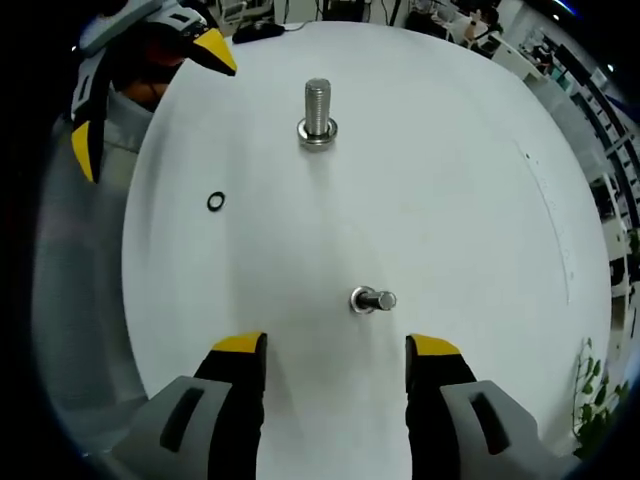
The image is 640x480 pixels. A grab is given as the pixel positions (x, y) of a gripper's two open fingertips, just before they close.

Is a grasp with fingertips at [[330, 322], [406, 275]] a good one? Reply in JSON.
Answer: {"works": true}

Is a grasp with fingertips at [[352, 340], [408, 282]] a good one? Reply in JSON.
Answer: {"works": true}

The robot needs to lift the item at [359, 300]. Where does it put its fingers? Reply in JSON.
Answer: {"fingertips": [[351, 316], [394, 292]]}

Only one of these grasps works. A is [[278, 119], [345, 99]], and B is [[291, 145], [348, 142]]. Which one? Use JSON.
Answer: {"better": "A", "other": "misses"}

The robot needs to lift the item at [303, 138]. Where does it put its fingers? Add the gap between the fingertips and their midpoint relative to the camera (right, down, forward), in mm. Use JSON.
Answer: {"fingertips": [[292, 115], [342, 113]], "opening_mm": 41, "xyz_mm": [-8, -106, 148]}

